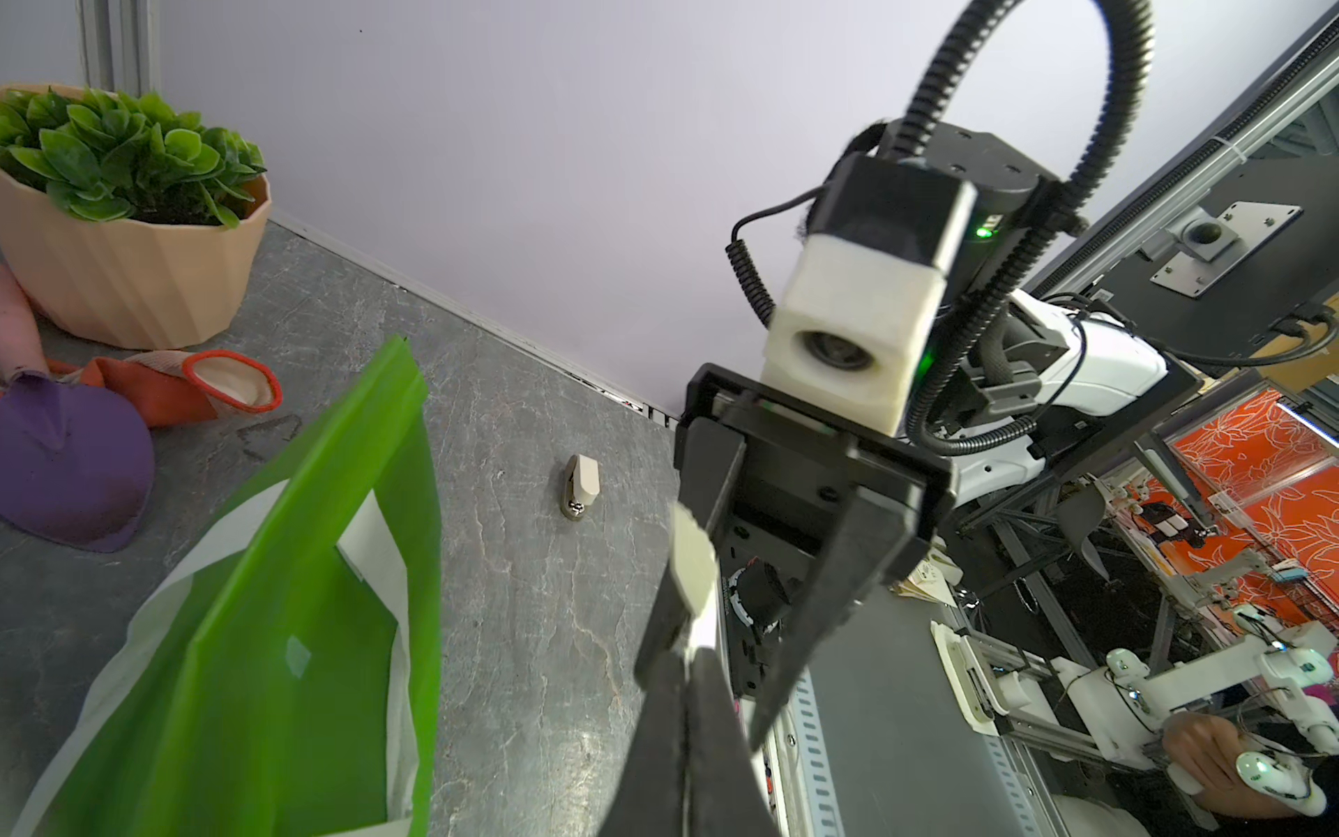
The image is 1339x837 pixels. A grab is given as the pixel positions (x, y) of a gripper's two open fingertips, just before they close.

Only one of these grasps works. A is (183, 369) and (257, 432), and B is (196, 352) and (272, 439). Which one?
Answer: B

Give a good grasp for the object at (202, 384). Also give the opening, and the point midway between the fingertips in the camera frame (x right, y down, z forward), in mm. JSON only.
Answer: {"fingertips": [[169, 416], [287, 370]], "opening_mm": 74, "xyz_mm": [-310, -14, 330]}

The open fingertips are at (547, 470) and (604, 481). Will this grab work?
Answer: Yes

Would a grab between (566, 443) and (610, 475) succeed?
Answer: No

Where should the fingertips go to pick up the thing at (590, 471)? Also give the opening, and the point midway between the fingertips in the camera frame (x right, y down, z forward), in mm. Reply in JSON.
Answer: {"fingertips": [[551, 468], [600, 509]], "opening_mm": 67, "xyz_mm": [-106, 76, 504]}

